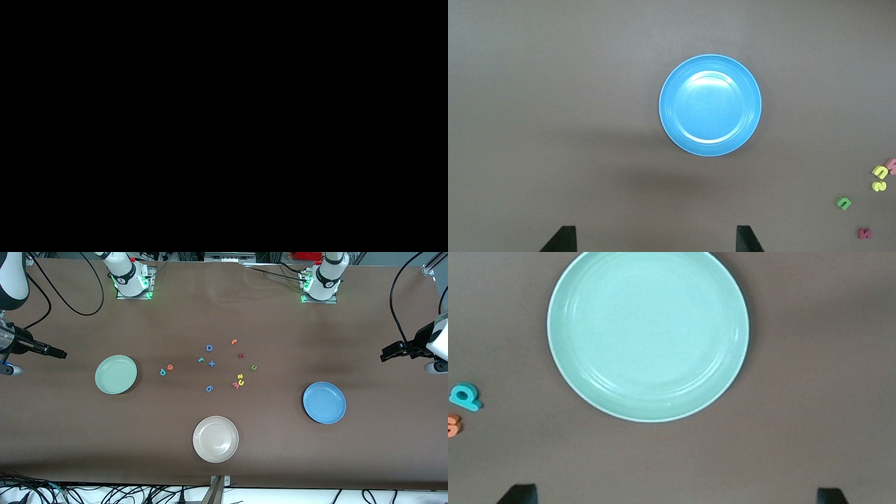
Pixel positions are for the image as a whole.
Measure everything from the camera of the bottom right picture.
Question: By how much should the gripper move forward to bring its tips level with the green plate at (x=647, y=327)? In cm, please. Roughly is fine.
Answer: Looking down the gripper's axis, the fingertips are behind the green plate at (x=647, y=327) by 33 cm.

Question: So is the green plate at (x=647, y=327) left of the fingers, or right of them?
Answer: In this image, the green plate at (x=647, y=327) sits on the gripper's left.

